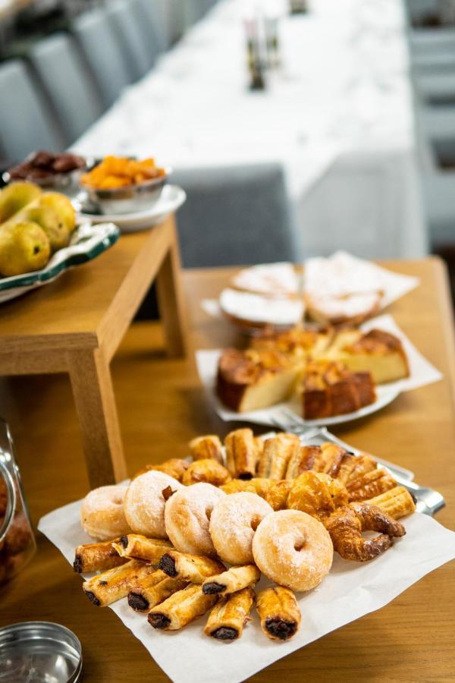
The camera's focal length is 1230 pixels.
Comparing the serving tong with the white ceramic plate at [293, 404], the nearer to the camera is the serving tong.
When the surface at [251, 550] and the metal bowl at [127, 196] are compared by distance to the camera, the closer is the surface at [251, 550].
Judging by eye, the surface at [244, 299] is 198 cm from the camera.
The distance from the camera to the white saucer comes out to 172 cm.
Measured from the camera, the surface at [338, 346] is 179 cm away.
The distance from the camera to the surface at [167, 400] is 179 cm.
